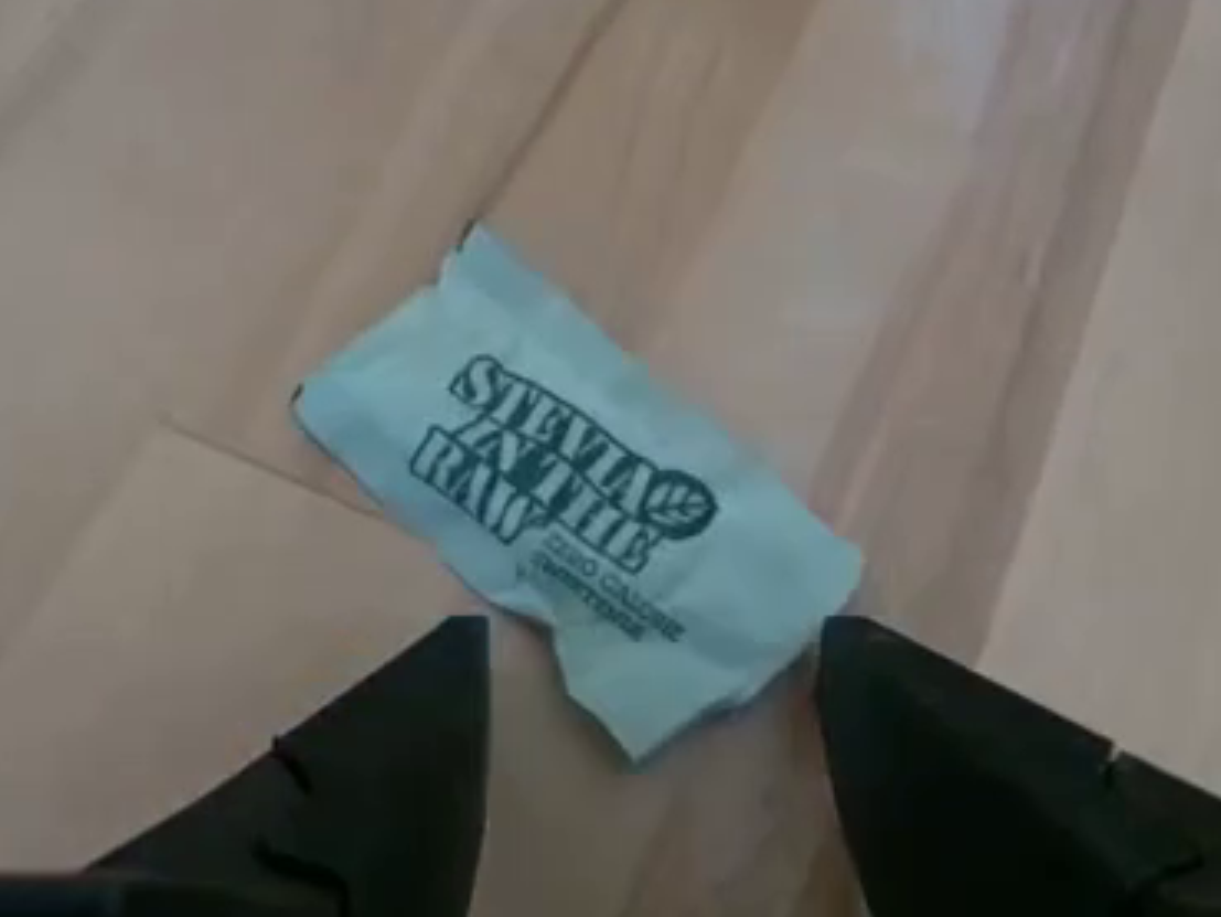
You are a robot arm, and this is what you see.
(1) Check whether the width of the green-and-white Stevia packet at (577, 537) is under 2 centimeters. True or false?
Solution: False
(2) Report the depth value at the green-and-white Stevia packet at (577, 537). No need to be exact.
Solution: Around 0.11 meters
